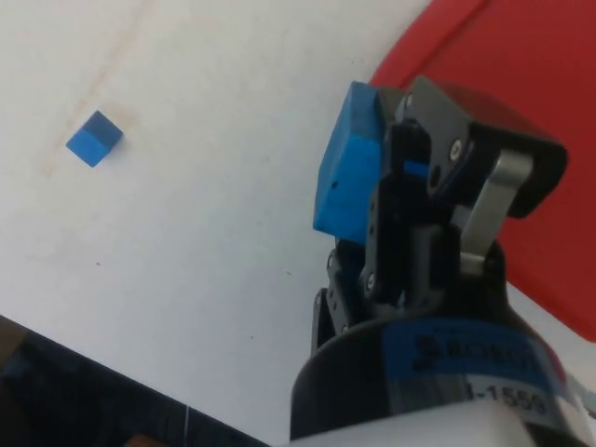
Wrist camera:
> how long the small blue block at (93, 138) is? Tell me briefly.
1.6 in.
